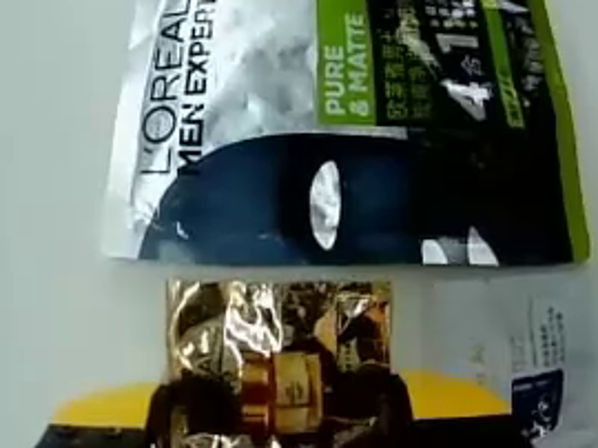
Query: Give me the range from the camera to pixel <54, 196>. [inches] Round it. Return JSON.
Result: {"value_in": 5}
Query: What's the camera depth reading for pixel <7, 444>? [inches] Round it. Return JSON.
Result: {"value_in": 5}
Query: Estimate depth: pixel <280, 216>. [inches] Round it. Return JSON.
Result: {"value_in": 5}
